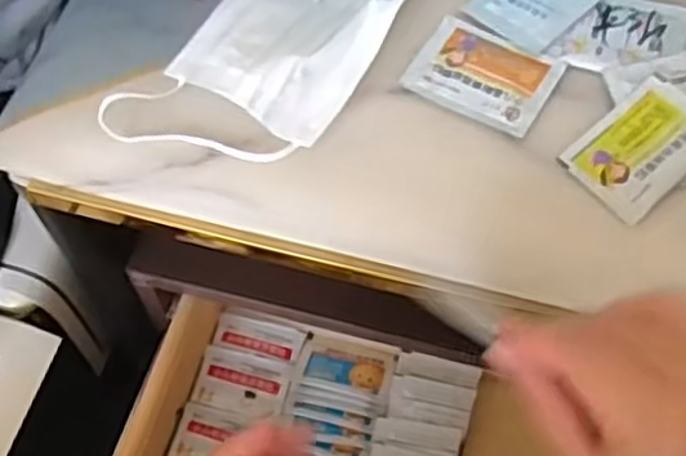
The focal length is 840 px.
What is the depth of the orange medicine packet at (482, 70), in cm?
42.3
